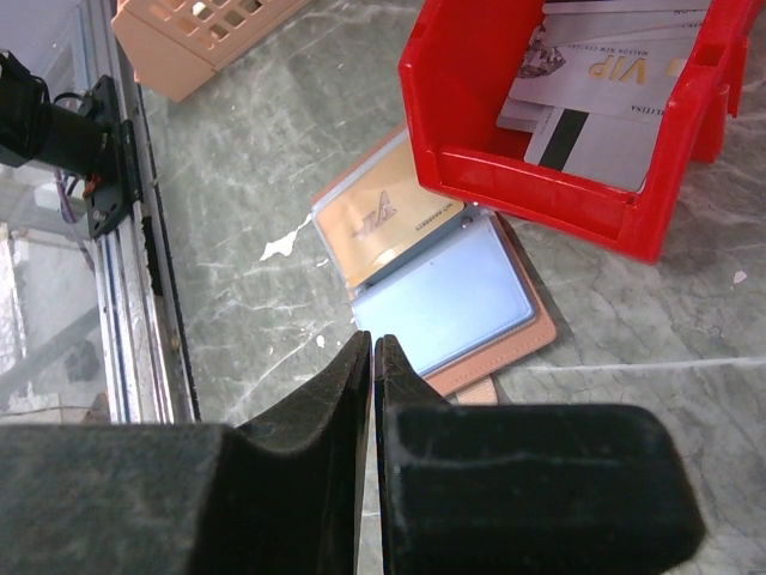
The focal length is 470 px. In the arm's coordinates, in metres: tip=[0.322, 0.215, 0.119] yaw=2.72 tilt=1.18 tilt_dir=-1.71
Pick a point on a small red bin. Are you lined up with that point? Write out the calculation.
Small red bin: at (461, 59)
Where the gripper would land, going straight down: (498, 354)
Gap right in the picture ≈ 0.006 m, ignoring height (the point only appears left of the landing spot because of the viewpoint)
Gap up in the picture ≈ 0.134 m
Picture right, in the arm's axes = (cos(yaw), sin(yaw)) = (cos(2.72), sin(2.72)) = (-0.912, 0.409)
Picture up, in the arm's axes = (-sin(yaw), cos(yaw)) = (-0.409, -0.912)
Move = gap right × picture right + gap up × picture up = 0.006 × (-0.912, 0.409) + 0.134 × (-0.409, -0.912) = (-0.060, -0.120) m
Goal = tip + move = (0.322, 0.215) + (-0.060, -0.120) = (0.262, 0.095) m
Length of the move = √((-0.060)² + (-0.120)²) = 0.134 m
Lined up (within 0.02 m)? 0.134 ≥ 0.02, so no
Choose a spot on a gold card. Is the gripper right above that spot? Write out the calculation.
Gold card: at (376, 212)
Where the gripper would land, going straight down: (498, 354)
Gap right in the picture ≈ -0.067 m
Gap up in the picture ≈ 0.084 m
Picture right, in the arm's axes = (cos(yaw), sin(yaw)) = (cos(2.72), sin(2.72)) = (-0.912, 0.409)
Picture up, in the arm's axes = (-sin(yaw), cos(yaw)) = (-0.409, -0.912)
Move = gap right × picture right + gap up × picture up = -0.067 × (-0.912, 0.409) + 0.084 × (-0.409, -0.912) = (0.027, -0.104) m
Goal = tip + move = (0.322, 0.215) + (0.027, -0.104) = (0.349, 0.111) m
Length of the move = √(0.027² + (-0.104)²) = 0.107 m
Lined up (within 0.02 m)? 0.107 ≥ 0.02, so no
